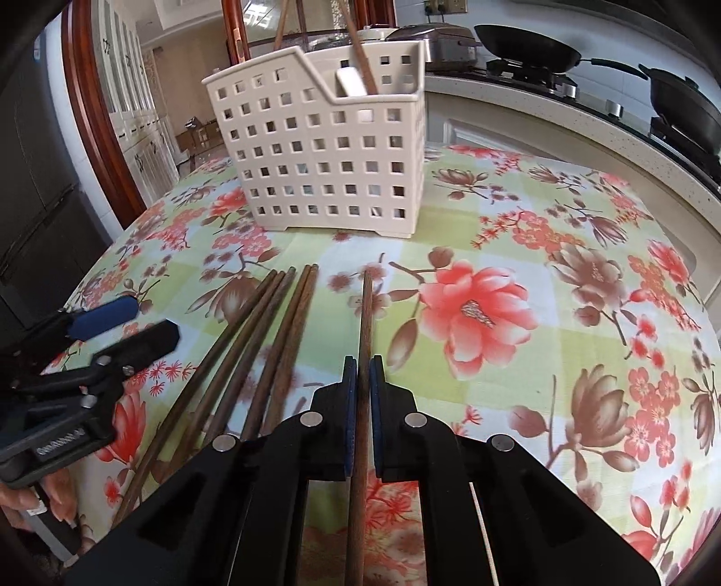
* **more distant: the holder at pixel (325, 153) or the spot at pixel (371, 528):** the holder at pixel (325, 153)
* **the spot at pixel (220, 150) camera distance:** 3370 mm
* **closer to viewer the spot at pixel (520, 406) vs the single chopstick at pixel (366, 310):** the spot at pixel (520, 406)
